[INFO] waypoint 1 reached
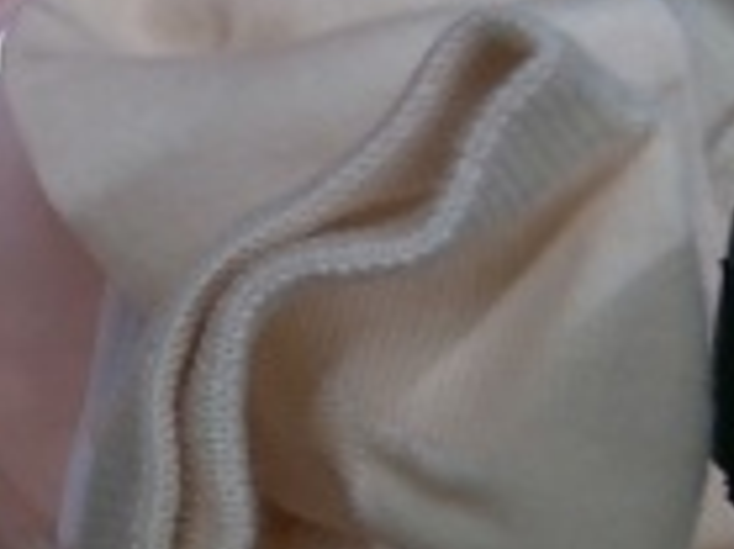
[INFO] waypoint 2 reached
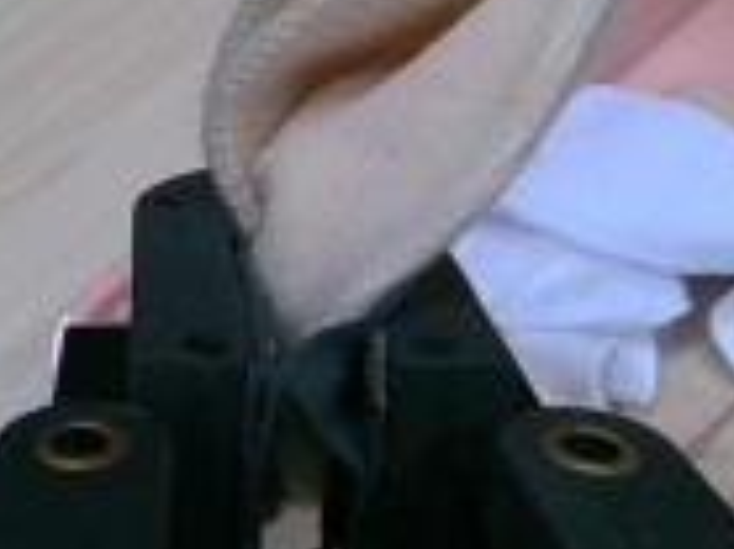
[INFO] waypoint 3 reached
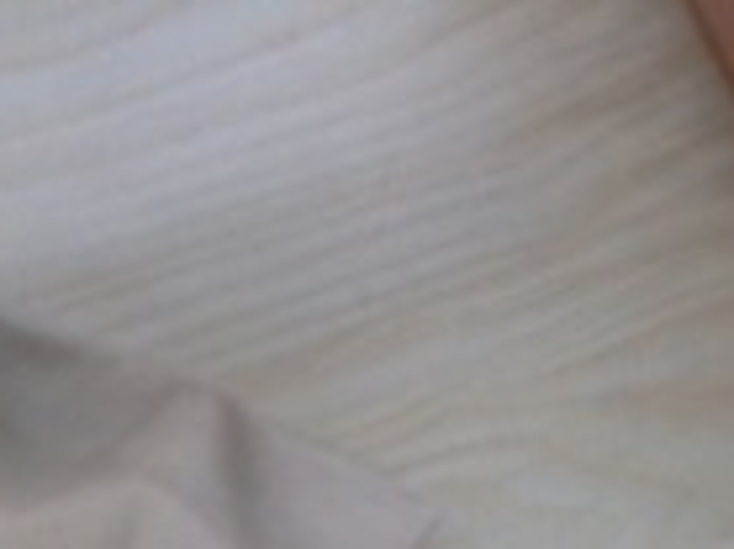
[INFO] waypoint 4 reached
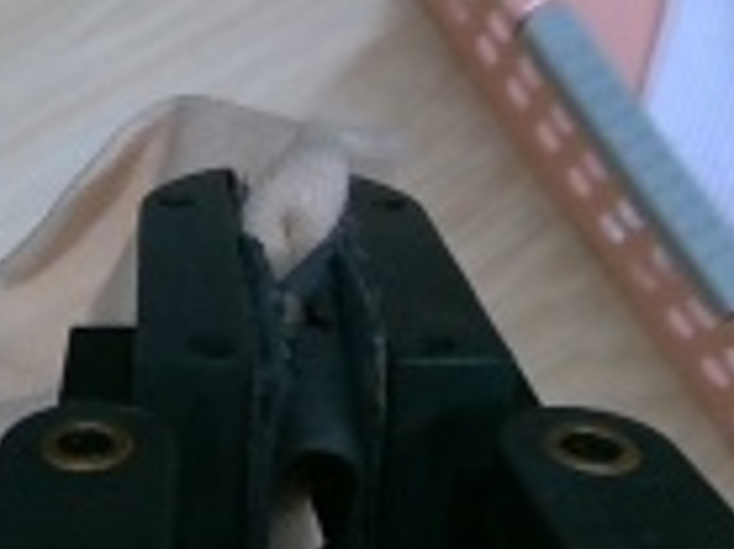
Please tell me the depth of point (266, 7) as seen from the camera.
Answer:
roughly 35.1 cm
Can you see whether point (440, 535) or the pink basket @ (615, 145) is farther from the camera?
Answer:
the pink basket @ (615, 145)
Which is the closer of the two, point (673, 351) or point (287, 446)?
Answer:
point (287, 446)
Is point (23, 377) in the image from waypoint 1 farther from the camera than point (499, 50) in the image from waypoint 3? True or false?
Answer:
false
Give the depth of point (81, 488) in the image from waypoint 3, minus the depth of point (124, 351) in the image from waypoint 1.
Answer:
3.3 cm
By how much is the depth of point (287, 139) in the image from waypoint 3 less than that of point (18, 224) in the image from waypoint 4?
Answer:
8.0 cm
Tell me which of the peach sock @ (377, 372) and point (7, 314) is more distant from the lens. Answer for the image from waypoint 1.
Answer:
point (7, 314)
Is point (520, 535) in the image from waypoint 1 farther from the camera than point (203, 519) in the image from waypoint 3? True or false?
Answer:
false
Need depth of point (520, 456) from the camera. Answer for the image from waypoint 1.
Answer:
roughly 10.2 cm
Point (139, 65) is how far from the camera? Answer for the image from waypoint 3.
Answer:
roughly 24.2 cm
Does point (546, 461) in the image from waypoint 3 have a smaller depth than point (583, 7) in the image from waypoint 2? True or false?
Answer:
false
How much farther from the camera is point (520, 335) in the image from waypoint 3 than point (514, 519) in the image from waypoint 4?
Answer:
17.5 cm
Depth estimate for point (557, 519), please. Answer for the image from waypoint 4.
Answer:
roughly 7.0 cm
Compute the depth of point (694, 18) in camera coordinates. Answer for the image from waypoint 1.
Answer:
roughly 19.6 cm
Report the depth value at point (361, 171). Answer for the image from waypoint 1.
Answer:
roughly 9.6 cm
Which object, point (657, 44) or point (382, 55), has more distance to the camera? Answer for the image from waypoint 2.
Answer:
point (657, 44)
